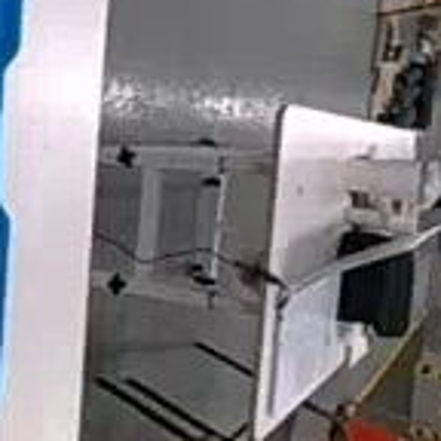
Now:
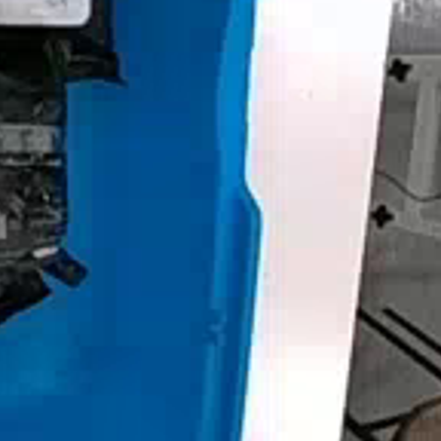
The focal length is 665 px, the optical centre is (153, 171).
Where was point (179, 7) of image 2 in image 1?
out of view
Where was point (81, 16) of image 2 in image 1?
out of view
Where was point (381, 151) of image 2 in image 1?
[117, 231]
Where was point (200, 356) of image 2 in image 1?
out of view
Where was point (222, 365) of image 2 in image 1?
out of view
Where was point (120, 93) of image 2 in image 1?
out of view
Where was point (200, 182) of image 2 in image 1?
out of view
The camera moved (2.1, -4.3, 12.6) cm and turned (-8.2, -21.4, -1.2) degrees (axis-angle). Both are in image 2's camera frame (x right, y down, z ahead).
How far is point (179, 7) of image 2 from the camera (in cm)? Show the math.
In image 1: out of view, so can't triangulate
Estimated depth ≈ 23.4 cm
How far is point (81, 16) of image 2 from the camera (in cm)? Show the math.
In image 1: out of view, so can't triangulate
Estimated depth ≈ 22.8 cm
